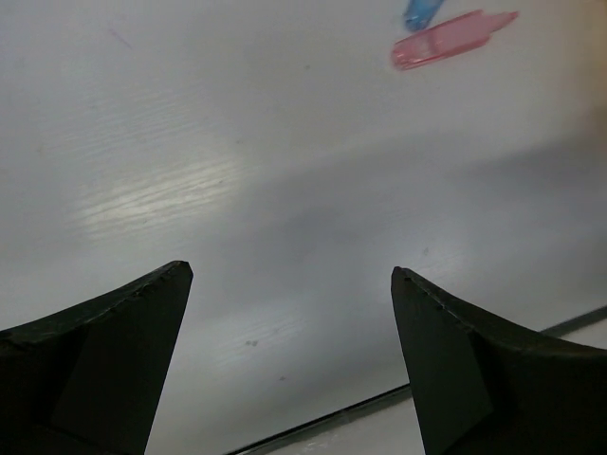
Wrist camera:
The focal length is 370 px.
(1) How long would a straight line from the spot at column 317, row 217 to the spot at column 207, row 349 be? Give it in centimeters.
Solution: roughly 13.7 cm
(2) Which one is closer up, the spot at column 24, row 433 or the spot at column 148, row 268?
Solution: the spot at column 24, row 433
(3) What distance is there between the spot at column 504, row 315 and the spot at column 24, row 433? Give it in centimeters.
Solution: roughly 36.0 cm
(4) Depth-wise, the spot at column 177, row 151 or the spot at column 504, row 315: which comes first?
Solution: the spot at column 177, row 151
